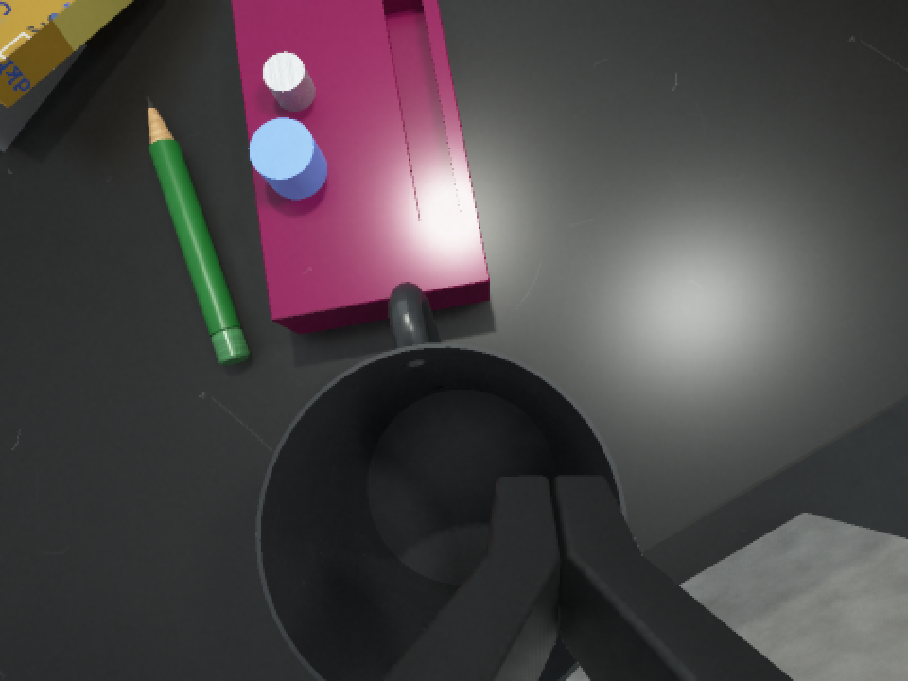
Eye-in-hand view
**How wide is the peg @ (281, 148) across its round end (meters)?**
0.025

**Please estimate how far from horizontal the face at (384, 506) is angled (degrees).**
0

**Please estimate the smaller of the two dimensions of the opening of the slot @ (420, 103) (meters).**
0.017

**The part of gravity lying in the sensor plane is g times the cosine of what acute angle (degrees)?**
81

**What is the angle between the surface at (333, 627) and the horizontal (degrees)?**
89

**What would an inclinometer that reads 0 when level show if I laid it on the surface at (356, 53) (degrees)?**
0

